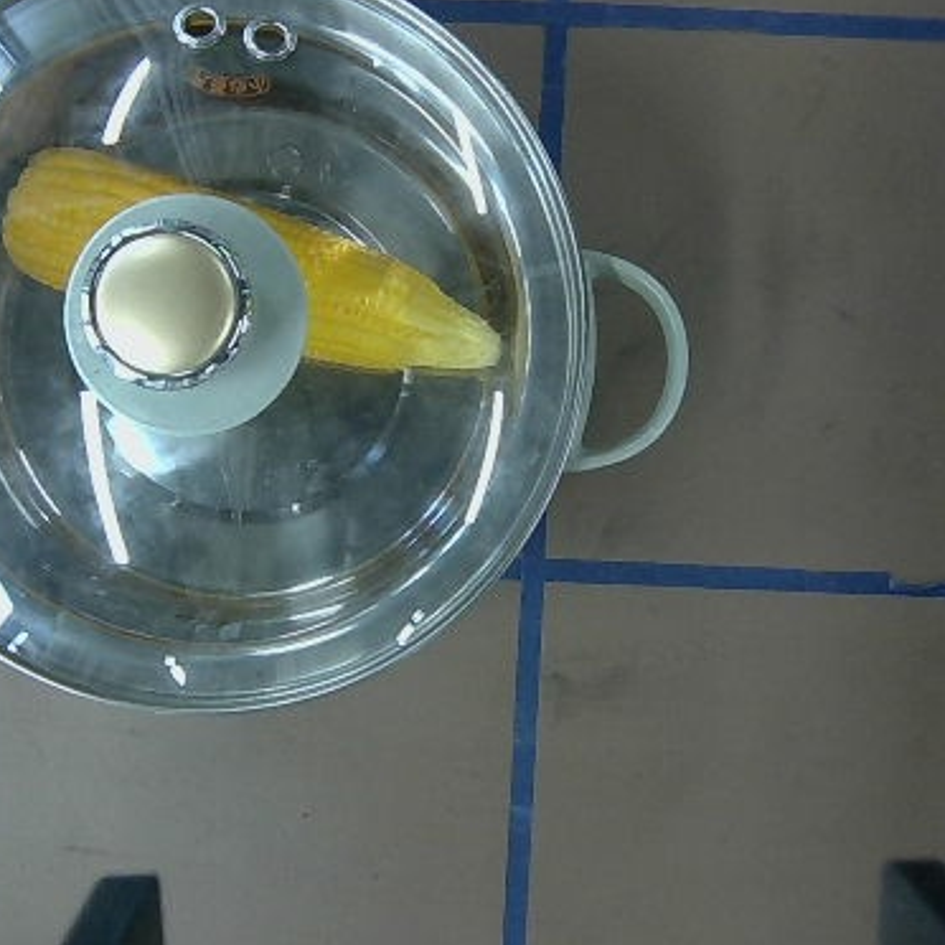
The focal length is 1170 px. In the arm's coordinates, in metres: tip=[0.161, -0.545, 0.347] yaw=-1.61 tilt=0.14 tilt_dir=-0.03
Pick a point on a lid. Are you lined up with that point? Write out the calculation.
Lid: at (201, 303)
Spot straight below the gripper: (458, 632)
Offset right in the image ≈ -0.069 m
Offset up in the image ≈ 0.107 m
Image right, in the arm's axes = (cos(yaw), sin(yaw)) = (cos(-1.61), sin(-1.61)) = (-0.039, -0.999)
Image up, in the arm's axes = (-sin(yaw), cos(yaw)) = (0.999, -0.039)
Move = offset right · image right + offset up · image up = -0.069 · (-0.039, -0.999) + 0.107 · (0.999, -0.039) = (0.110, 0.065) m
Goal = tip + move = (0.161, -0.545) + (0.110, 0.065) = (0.271, -0.480) m
Length of the move = √(0.110² + 0.065²) = 0.128 m
Lined up (within 0.02 m)? 0.128 ≥ 0.02, so no
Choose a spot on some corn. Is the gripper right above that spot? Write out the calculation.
Corn: at (377, 316)
Spot straight below the gripper: (458, 632)
Offset right in the image ≈ -0.029 m
Offset up in the image ≈ 0.121 m
Image right, in the arm's axes = (cos(yaw), sin(yaw)) = (cos(-1.61), sin(-1.61)) = (-0.039, -0.999)
Image up, in the arm's axes = (-sin(yaw), cos(yaw)) = (0.999, -0.039)
Move = offset right · image right + offset up · image up = -0.029 · (-0.039, -0.999) + 0.121 · (0.999, -0.039) = (0.122, 0.024) m
Goal = tip + move = (0.161, -0.545) + (0.122, 0.024) = (0.283, -0.521) m
Length of the move = √(0.122² + 0.024²) = 0.124 m
Lined up (within 0.02 m)? 0.124 ≥ 0.02, so no
